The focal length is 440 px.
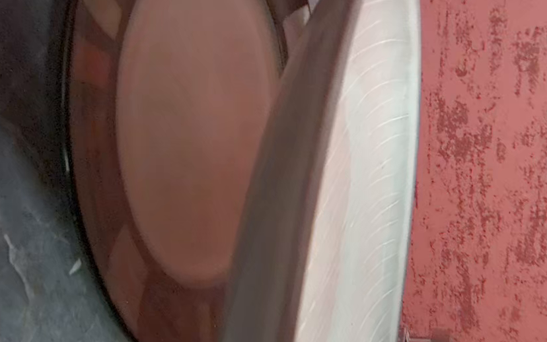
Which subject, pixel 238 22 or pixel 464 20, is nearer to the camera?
pixel 238 22

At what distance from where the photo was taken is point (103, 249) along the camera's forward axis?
13.7 cm

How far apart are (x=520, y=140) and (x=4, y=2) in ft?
1.583

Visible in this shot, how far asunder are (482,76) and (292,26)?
0.259 metres

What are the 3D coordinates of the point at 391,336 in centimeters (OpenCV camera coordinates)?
(5.4, 7.2, 22.0)

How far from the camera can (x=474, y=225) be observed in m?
0.548

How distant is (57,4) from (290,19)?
16.7 centimetres

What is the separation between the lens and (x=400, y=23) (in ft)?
0.523

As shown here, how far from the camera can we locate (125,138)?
0.527 ft

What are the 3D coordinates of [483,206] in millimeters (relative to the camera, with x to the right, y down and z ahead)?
(232, 36, 531)

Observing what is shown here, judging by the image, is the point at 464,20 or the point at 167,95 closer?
the point at 167,95

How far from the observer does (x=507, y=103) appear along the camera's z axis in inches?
18.26

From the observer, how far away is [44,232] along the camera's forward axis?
0.478ft

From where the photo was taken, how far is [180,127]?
19.6 centimetres

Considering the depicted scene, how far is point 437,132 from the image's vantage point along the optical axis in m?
0.508

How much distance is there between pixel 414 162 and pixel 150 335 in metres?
0.135
